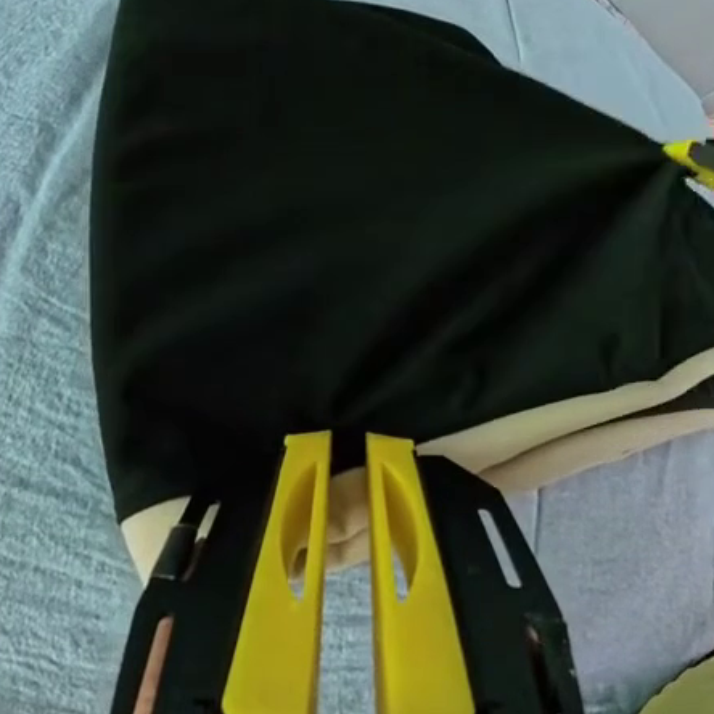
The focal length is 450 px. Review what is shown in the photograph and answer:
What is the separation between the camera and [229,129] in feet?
0.756

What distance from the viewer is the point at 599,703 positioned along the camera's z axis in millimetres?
246

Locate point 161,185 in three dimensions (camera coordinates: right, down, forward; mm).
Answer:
(-94, -88, 208)

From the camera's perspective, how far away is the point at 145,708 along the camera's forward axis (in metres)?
0.051

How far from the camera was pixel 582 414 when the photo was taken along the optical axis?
22.7cm

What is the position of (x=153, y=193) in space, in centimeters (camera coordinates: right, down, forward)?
(-9.7, -8.3, 20.5)

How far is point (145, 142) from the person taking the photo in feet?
0.693

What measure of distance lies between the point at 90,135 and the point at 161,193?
6.2cm

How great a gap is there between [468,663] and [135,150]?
0.252m

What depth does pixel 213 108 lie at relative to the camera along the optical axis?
0.231 m

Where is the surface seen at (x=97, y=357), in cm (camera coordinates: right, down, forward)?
(-10.9, -0.4, 17.4)

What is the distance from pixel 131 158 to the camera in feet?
0.678

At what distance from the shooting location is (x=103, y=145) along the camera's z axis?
201mm

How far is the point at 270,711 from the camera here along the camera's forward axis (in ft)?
0.171

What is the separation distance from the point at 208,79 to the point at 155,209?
9.7 cm
